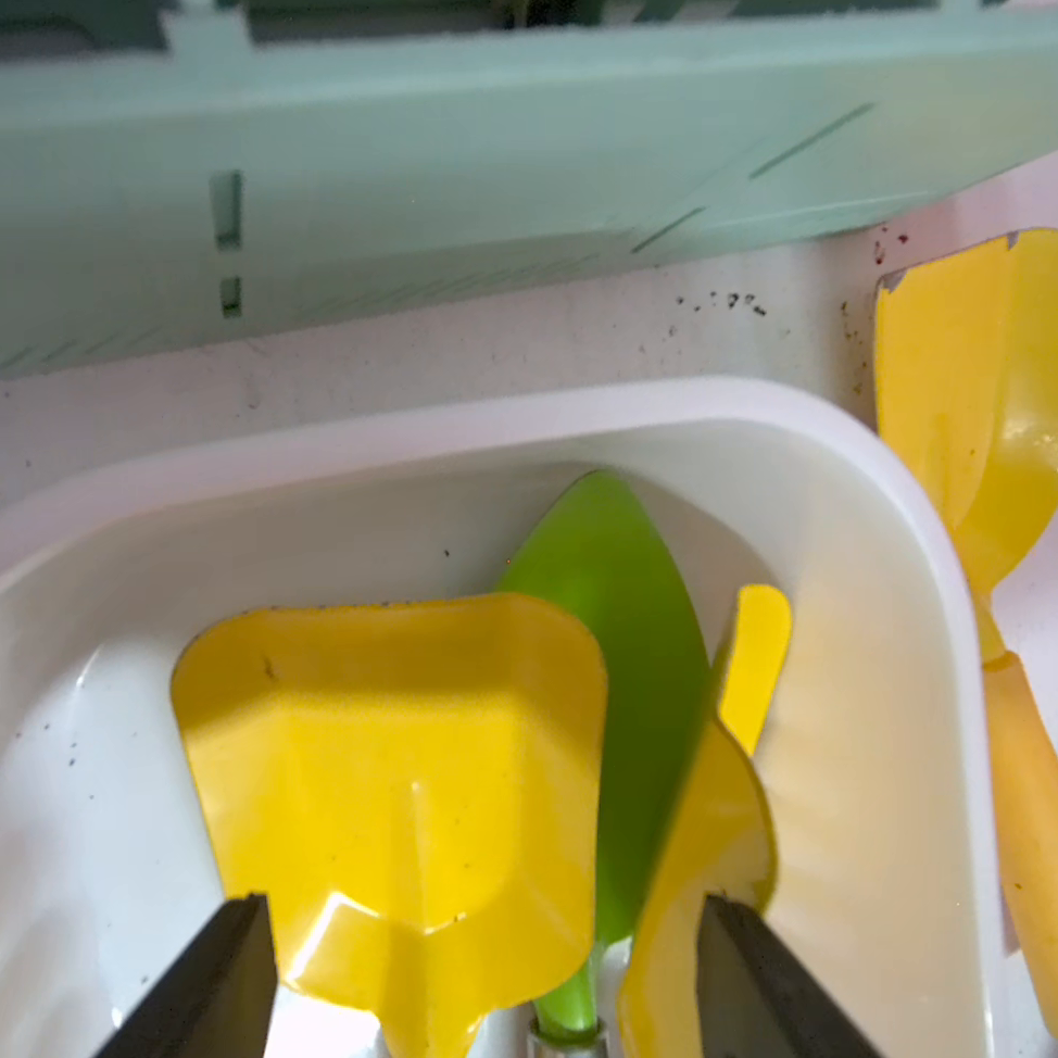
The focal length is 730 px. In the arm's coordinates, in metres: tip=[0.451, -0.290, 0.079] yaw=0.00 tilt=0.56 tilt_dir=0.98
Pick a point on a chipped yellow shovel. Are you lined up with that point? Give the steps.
Chipped yellow shovel: pixel (392, 735)
Spot straight below the gripper: (419, 844)
Error right in the picture ≈ -0.005 m
Error up in the picture ≈ 0.018 m
Picture right, in the arm's axes = (cos(yaw), sin(yaw)) = (cos(0.00), sin(0.00)) = (1.000, 0.000)
Picture up, in the arm's axes = (-sin(yaw), cos(yaw)) = (0.000, 1.000)
Move = error right × picture right + error up × picture up = -0.005 × (1.000, 0.000) + 0.018 × (0.000, 1.000) = (-0.005, 0.018) m
Goal = tip + move = (0.451, -0.290) + (-0.005, 0.018) = (0.446, -0.272) m
Length of the move = √((-0.005)² + 0.018²) = 0.019 m
Lined up (within 0.02 m)? 0.019 < 0.02, so yes
